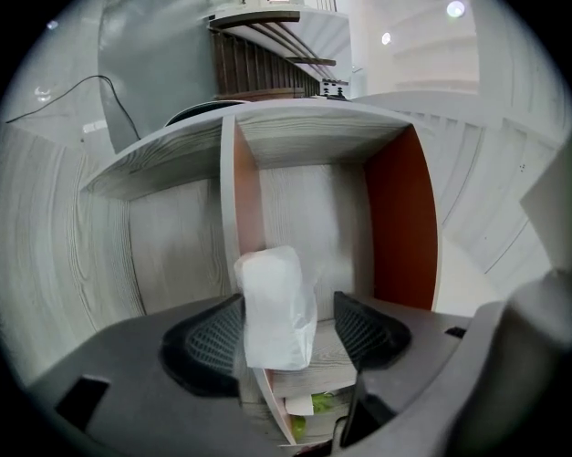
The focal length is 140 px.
The spot at pixel column 311, row 101 and the spot at pixel column 190, row 202: which is further from the camera? Answer: the spot at pixel column 190, row 202
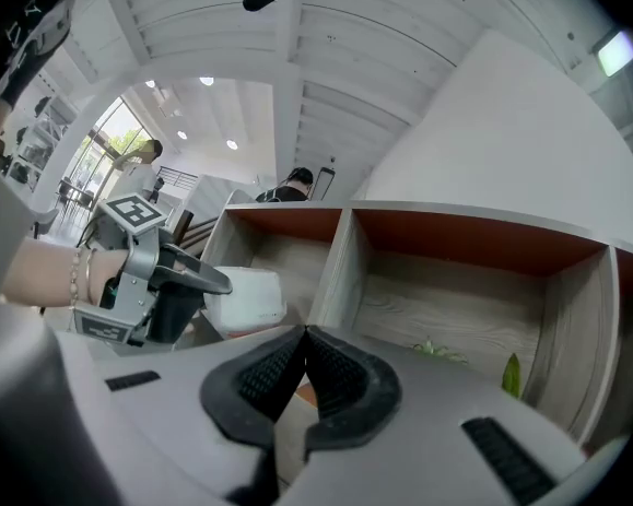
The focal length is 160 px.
The spot at pixel column 285, row 159 and the spot at pixel column 431, row 321: which is further from the camera? Answer: the spot at pixel column 285, row 159
